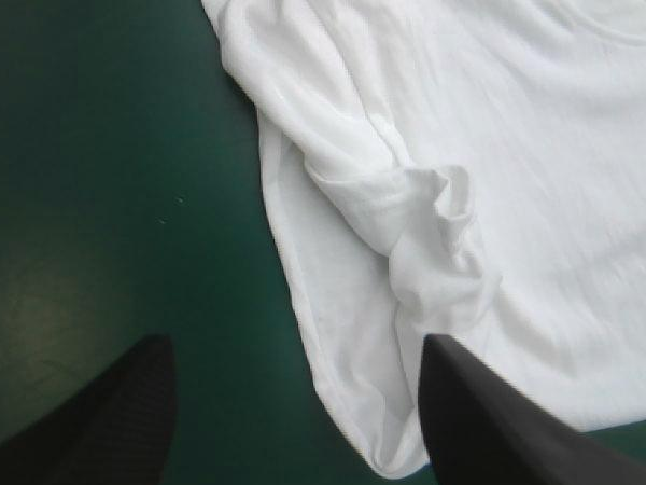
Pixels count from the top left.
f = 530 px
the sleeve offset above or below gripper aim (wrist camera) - 2.2 in up
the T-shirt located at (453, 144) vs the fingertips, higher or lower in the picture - higher
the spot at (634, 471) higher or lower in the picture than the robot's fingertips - lower
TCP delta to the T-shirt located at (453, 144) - 3.0 in right, 0.8 in up, 6.0 in forward
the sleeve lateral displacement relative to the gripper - 0.4 in right
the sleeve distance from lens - 9.8 in
